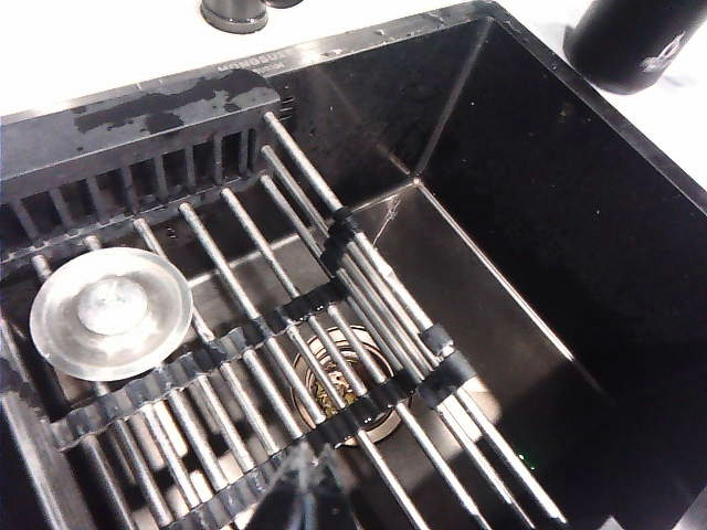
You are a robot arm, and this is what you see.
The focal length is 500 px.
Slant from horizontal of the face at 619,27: 86°
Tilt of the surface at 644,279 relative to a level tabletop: 89°
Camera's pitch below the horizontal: 53°
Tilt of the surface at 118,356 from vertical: 81°
